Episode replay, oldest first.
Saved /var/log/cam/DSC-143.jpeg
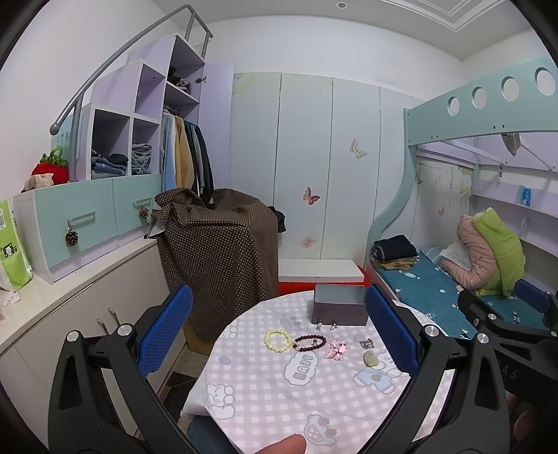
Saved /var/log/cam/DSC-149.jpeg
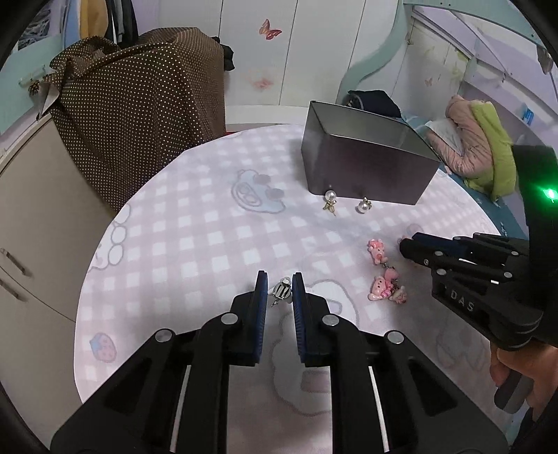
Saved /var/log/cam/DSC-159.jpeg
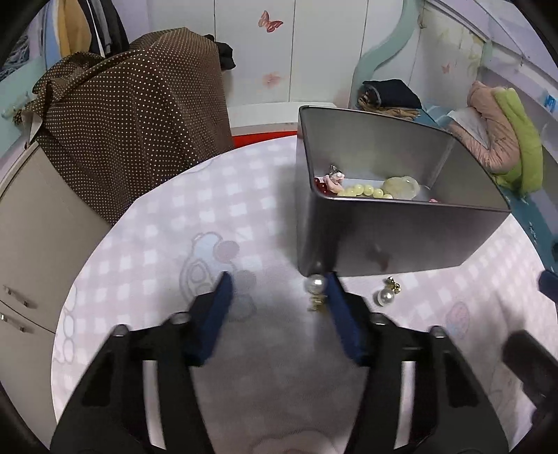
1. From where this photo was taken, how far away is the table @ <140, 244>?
Approximately 13.8 cm.
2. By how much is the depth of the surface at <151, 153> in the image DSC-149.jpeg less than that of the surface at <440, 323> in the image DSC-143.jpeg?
23.7 cm.
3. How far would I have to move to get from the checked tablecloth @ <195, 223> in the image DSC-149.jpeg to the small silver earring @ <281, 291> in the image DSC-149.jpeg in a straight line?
Approximately 9.5 cm.
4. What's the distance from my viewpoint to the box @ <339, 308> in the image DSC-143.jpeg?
Approximately 46.1 cm.
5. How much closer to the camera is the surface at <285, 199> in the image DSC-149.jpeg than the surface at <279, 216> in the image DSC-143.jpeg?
123.3 cm.
